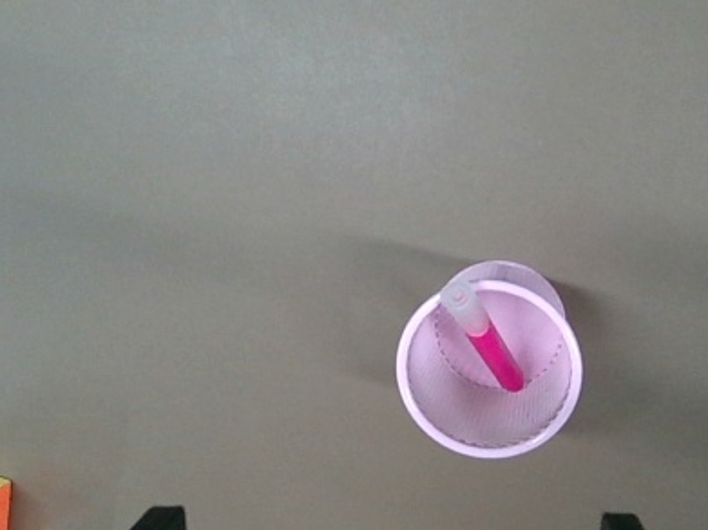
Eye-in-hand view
How far off is pixel [471, 11] from whoever took this picture?
=> 40.4 cm.
Would you say pixel [658, 487] lies more than 100 cm from where the camera is? (Y/N)
=> N.
Work out how far pixel [506, 56] is from the camera's viewpoint.
=> 40.2 cm.
how far is it pixel [645, 145] to pixel [658, 487]
=> 21.2 cm.
the depth at pixel [645, 145]?
=> 38.9 cm.
Tell me the distance from the viewpoint to pixel [370, 167].
=> 43.3 cm.
